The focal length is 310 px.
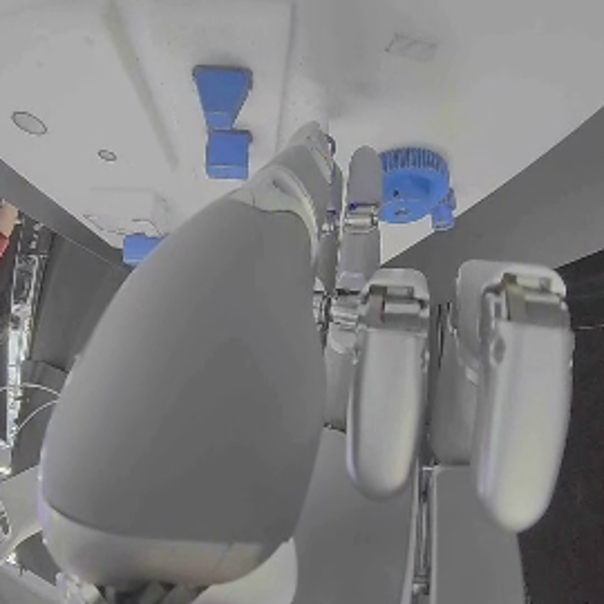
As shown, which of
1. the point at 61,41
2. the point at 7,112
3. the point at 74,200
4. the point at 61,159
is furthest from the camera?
the point at 74,200

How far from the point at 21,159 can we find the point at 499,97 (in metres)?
0.312

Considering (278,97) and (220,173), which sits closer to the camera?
(278,97)

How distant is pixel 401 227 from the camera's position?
0.899 ft

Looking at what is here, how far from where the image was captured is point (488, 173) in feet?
0.590

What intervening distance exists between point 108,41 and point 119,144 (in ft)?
0.231

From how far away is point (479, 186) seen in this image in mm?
196

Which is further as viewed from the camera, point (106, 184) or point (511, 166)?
point (106, 184)

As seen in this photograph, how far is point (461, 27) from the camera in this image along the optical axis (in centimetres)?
8.7

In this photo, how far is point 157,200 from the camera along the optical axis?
226 mm

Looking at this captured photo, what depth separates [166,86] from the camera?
11.6 centimetres

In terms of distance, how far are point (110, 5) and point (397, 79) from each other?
0.392 feet

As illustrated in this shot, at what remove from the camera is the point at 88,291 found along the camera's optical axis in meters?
1.089

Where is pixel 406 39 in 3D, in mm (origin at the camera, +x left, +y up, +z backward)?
(-43, 78, -95)

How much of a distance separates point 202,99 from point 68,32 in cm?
6.0

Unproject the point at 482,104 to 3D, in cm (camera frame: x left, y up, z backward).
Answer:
(-9.2, 7.3, -12.4)

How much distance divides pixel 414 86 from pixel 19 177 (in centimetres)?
34.3

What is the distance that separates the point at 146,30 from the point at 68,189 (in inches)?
7.43

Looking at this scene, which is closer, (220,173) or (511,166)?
(220,173)

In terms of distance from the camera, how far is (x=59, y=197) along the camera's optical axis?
22.7 centimetres

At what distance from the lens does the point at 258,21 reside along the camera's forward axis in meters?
0.083

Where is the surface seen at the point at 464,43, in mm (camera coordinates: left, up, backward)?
(-68, 77, -94)

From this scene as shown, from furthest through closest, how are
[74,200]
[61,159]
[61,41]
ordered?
[74,200] → [61,159] → [61,41]
